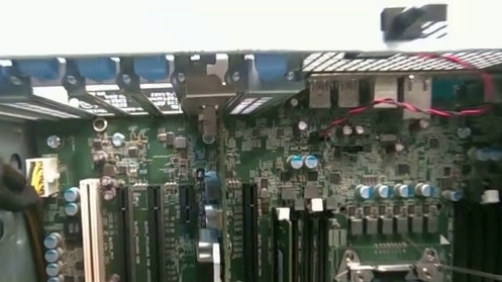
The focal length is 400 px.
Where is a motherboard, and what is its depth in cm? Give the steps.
Position in the image: (318, 203)
Opposite edges: (45, 226), (455, 226)
Apparent size = 455 - 45 = 410 px
Real size ≈ 27.4 cm
Distance = focal length * real size / apparent size = 400 * 27.4 / 410 = 26.7 cm
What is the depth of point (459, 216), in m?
0.267
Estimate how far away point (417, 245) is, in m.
0.268
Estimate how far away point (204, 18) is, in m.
0.107
